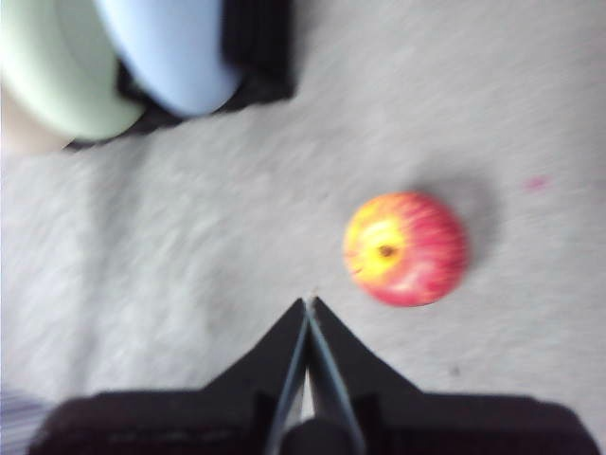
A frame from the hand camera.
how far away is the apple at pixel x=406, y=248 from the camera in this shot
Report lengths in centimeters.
Around 24.7 centimeters.
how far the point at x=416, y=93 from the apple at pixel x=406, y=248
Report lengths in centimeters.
Around 14.0 centimeters.
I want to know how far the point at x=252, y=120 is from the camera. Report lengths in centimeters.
Around 42.3 centimeters.
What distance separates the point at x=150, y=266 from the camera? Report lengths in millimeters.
Around 487 millimeters.
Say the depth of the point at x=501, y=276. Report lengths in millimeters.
Around 276 millimeters.
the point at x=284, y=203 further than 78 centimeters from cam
No.
